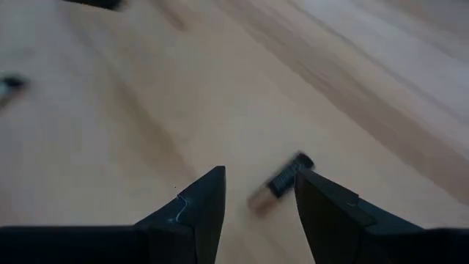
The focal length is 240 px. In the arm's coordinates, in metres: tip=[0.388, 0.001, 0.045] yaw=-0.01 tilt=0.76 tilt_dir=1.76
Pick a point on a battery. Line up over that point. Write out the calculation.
Battery: at (278, 186)
Going straight down, the gripper lands at: (267, 191)
Offset right in the image ~ 0.008 m
Offset up in the image ~ 0.003 m
Image right, in the arm's axes = (cos(yaw), sin(yaw)) = (cos(-0.01), sin(-0.01)) = (1.000, -0.010)
Image up, in the arm's axes = (-sin(yaw), cos(yaw)) = (0.010, 1.000)
Move = offset right * image right + offset up * image up = 0.008 * (1.000, -0.010) + 0.003 * (0.010, 1.000) = (0.008, 0.003) m
New position = tip + move = (0.388, 0.001) + (0.008, 0.003) = (0.396, 0.004) m
Distance to move = sqrt(0.008**2 + 0.003**2) = 0.009 m
Lined up already (within 0.02 m)? 0.009 < 0.02, so yes
